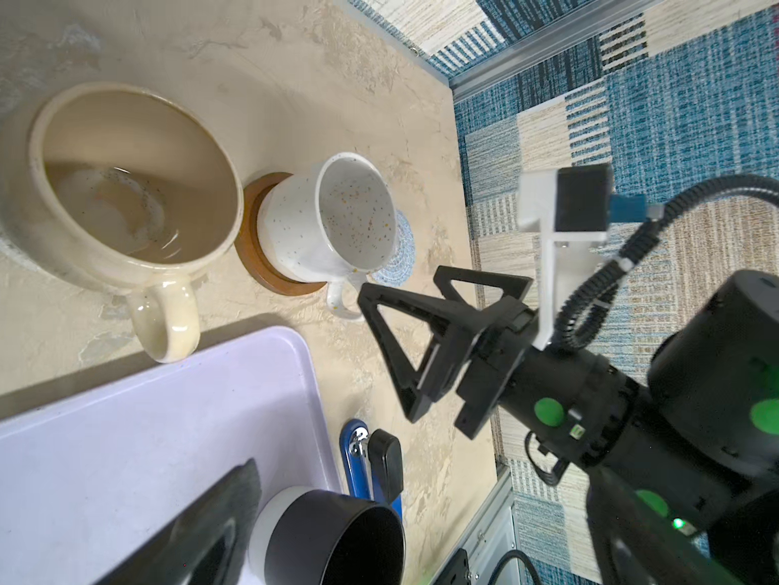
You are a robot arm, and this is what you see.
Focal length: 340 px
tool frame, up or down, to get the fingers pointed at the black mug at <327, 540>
down
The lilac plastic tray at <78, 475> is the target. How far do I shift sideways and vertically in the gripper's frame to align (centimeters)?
20.3 to the left, then 9.4 down
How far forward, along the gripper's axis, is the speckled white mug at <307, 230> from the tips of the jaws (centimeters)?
17.8
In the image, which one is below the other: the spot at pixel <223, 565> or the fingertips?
the spot at pixel <223, 565>
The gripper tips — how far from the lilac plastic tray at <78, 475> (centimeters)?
23.6
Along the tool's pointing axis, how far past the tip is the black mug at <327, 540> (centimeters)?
7.3
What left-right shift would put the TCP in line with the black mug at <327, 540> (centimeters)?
6.1 to the left
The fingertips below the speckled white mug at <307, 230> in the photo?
yes
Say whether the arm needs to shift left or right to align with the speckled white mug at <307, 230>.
left
